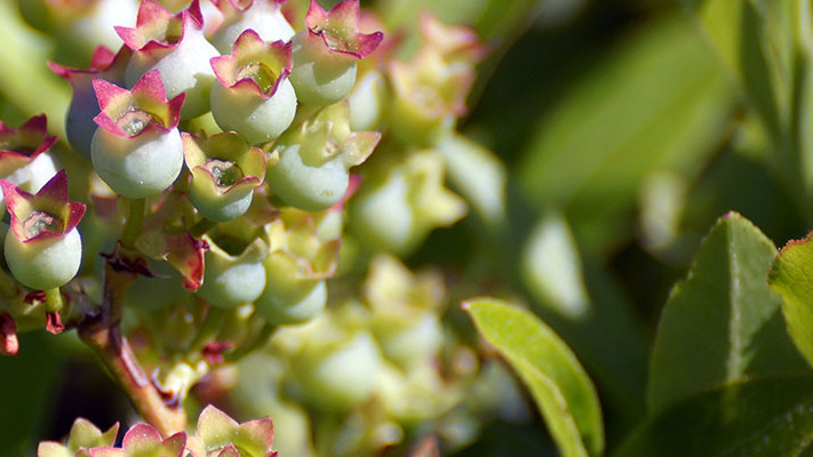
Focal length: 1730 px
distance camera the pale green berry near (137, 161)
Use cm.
13.2 cm
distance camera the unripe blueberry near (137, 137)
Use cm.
13.1 cm
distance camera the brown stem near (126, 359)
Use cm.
14.1 cm
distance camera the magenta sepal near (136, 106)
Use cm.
13.4 cm
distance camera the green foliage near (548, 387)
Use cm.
14.9 cm
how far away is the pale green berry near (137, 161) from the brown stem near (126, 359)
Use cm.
1.9 cm
